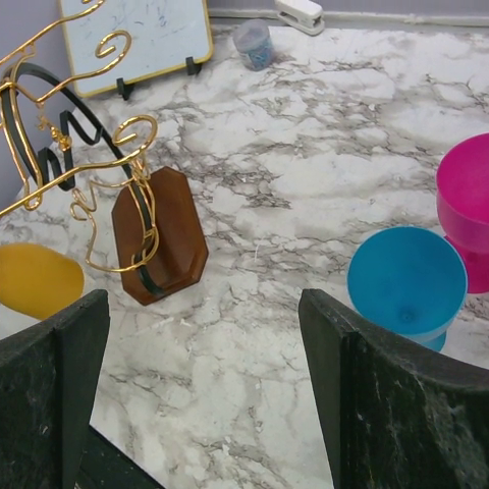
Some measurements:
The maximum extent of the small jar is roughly 0.082 m.
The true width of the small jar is 0.057 m.
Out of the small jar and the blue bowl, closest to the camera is the blue bowl.
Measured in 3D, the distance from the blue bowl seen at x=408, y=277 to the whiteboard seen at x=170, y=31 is 0.615 m.
